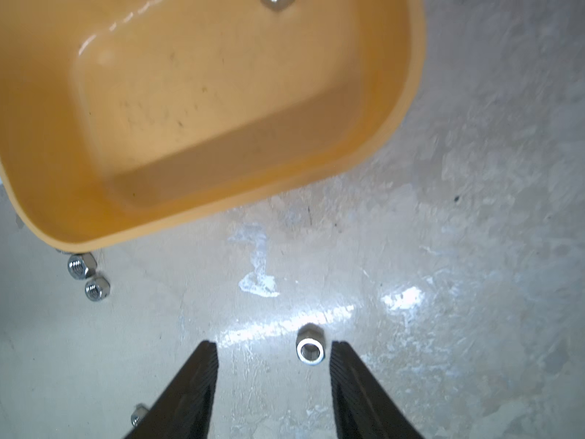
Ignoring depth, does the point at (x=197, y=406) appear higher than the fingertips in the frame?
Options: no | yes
no
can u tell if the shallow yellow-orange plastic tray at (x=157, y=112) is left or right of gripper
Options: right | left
left
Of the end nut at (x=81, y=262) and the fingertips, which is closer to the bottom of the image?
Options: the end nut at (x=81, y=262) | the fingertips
the fingertips
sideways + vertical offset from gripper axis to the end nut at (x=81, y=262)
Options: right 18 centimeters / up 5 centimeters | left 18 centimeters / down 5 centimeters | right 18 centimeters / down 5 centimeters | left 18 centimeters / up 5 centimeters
left 18 centimeters / down 5 centimeters
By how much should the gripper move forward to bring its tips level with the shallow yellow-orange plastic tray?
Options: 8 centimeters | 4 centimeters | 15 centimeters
15 centimeters
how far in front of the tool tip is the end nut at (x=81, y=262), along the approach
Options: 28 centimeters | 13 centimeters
13 centimeters
